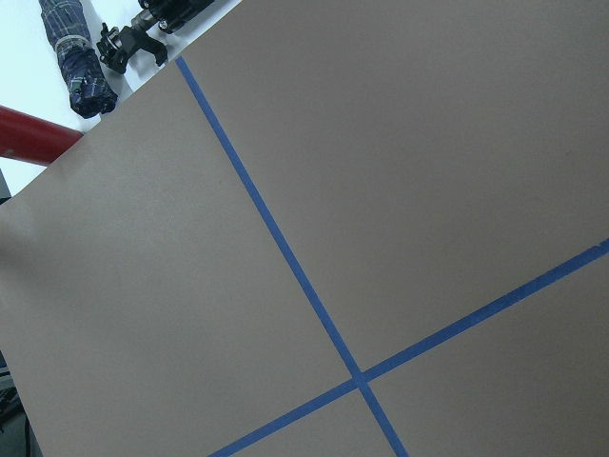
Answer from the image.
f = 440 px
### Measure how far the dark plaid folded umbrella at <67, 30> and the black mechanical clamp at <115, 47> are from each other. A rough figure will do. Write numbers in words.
four inches

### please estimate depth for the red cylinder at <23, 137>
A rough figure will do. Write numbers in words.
twenty-two inches

